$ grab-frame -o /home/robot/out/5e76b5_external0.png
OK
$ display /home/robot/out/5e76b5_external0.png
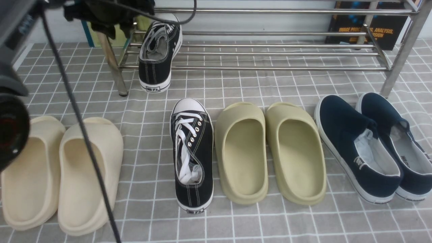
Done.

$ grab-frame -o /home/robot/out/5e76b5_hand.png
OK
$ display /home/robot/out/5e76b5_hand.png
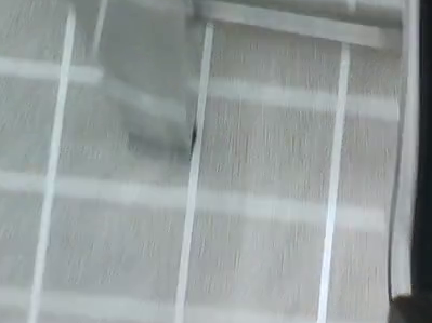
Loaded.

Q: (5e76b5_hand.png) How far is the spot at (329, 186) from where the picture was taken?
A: The spot at (329, 186) has a depth from the camera of 33.6 centimeters.
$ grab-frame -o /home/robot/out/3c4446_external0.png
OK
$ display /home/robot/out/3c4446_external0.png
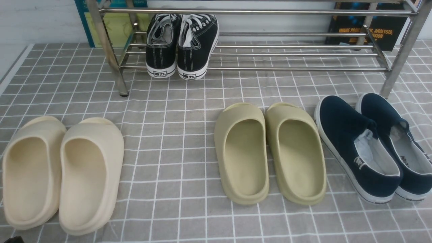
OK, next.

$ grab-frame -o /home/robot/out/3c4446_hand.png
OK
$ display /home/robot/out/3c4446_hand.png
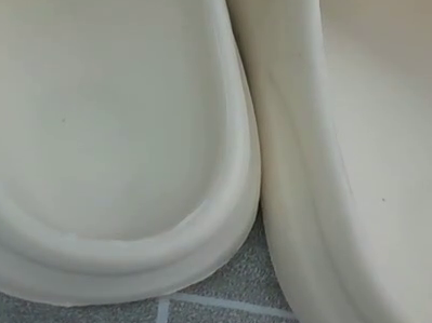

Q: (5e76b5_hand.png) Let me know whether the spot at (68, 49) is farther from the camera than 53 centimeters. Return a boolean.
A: False
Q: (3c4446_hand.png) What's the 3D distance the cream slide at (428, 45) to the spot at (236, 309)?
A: The distance from the cream slide at (428, 45) to the spot at (236, 309) is 11.0 centimeters.
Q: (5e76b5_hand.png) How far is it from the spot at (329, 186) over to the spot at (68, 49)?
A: The distance of the spot at (329, 186) from the spot at (68, 49) is about 10.2 centimeters.
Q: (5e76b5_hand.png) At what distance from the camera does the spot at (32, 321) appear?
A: The distance between the camera and the spot at (32, 321) comes out to 32.4 centimeters.
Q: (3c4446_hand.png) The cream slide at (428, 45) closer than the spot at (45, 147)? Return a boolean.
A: False
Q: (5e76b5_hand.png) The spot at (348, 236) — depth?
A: The spot at (348, 236) has a depth from the camera of 33.5 centimeters.
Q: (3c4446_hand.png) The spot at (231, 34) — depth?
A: The spot at (231, 34) appears at a camera distance of 26.8 centimeters.
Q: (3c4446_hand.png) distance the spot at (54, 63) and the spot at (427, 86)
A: The distance from the spot at (54, 63) to the spot at (427, 86) is 10.9 centimeters.
